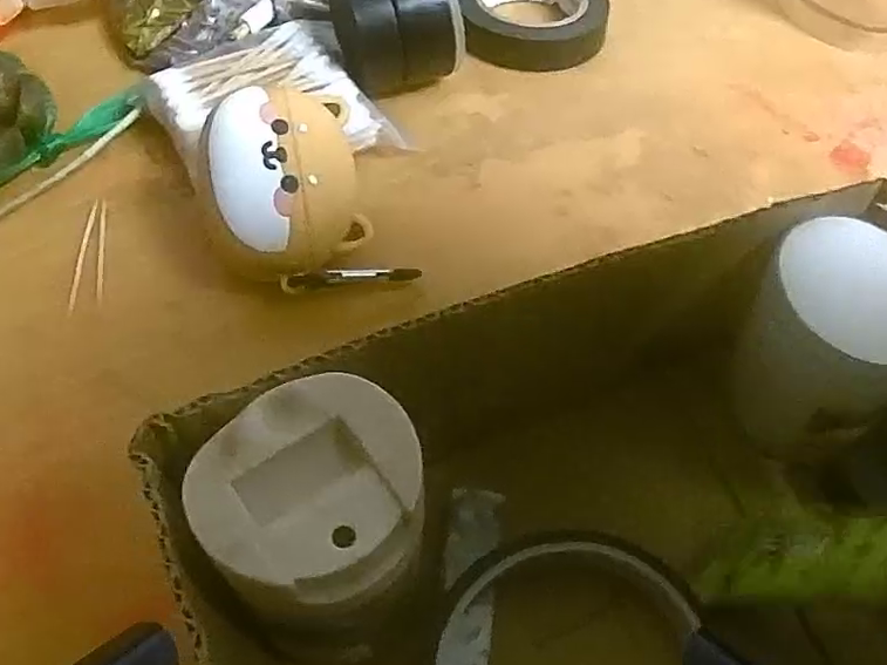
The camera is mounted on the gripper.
Suppose the frame were flipped horizontally; would the white cup then be rightward of the tan bear-shaped toy?
Answer:
no
Suppose the white cup is to be moved into the tan bear-shaped toy's column of the photo. Is the needed shift toward the left?
Answer:
yes
If you index the photo as a matrix with rows counted from the top, does the white cup sit in a later row than the tan bear-shaped toy?
Answer:
yes
